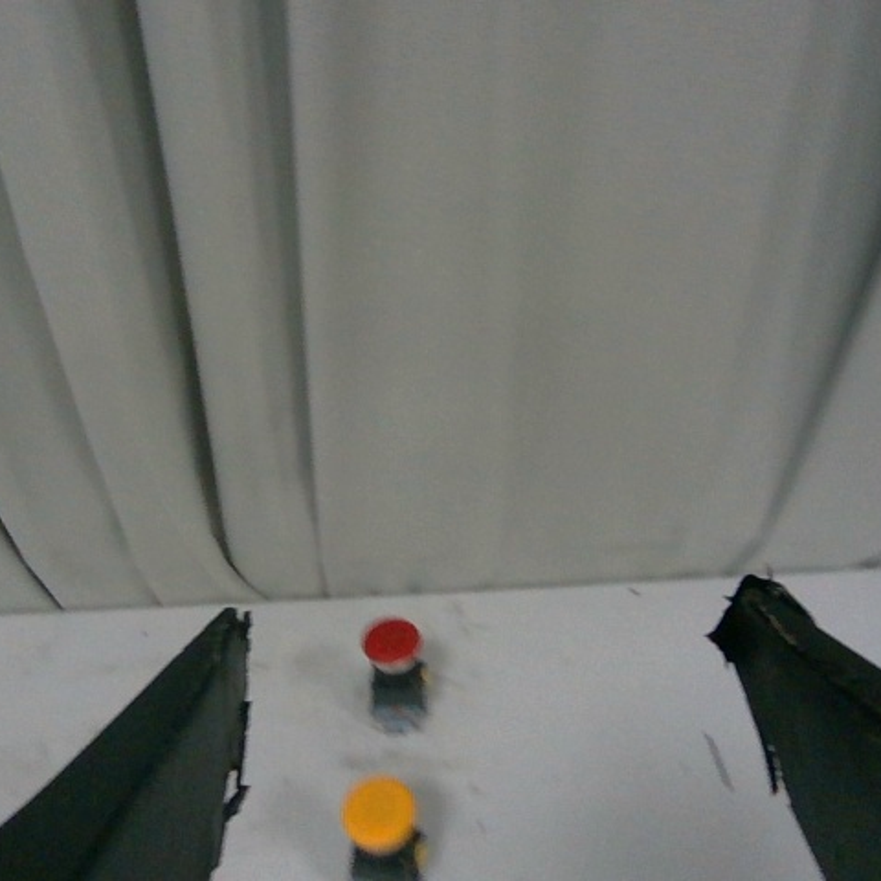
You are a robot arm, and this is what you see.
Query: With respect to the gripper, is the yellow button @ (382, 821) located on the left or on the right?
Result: left
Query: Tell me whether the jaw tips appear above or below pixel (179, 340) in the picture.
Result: Below
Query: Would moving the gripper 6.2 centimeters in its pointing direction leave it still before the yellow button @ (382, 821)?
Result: Yes
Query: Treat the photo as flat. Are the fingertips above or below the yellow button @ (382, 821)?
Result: Above
